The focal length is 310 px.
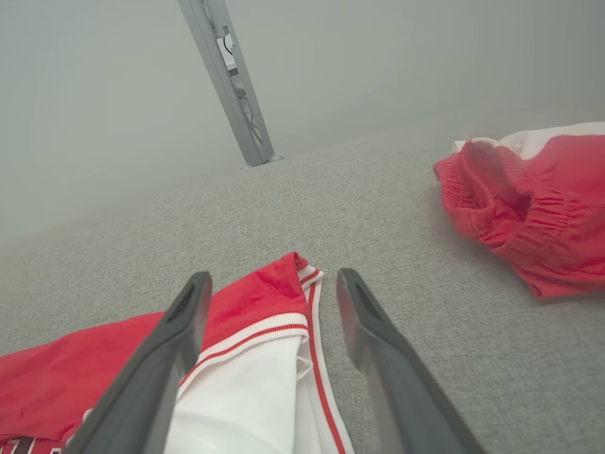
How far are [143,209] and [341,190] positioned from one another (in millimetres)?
260

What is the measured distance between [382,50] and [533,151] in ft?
1.44

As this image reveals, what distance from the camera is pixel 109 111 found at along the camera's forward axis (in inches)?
24.70

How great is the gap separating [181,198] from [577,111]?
422 millimetres

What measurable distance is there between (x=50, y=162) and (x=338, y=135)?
67.1 cm

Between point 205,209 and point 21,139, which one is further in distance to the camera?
point 21,139

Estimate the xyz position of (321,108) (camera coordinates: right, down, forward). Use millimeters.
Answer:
(35, -238, 651)

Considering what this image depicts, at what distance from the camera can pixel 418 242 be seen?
0.775 feet

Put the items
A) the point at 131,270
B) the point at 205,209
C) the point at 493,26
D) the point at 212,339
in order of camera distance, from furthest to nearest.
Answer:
the point at 493,26, the point at 205,209, the point at 131,270, the point at 212,339

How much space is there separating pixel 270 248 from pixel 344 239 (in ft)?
0.21

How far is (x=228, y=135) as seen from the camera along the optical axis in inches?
26.41

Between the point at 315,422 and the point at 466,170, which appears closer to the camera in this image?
the point at 315,422

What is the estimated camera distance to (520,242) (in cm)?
18.1

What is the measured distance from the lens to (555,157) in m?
0.23

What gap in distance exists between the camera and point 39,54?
22.05 inches

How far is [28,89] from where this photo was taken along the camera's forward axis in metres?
0.59

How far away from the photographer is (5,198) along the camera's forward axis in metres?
0.73

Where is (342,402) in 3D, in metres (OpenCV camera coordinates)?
(0.021, 0.094, 0.161)

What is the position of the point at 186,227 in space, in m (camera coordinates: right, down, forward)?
(-0.125, 0.001, 0.323)

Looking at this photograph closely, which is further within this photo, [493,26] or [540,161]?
[493,26]

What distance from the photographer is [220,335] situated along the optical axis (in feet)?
0.60

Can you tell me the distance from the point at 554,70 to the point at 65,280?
85.5cm

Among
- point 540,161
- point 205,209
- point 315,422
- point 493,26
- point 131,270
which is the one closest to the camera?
point 315,422
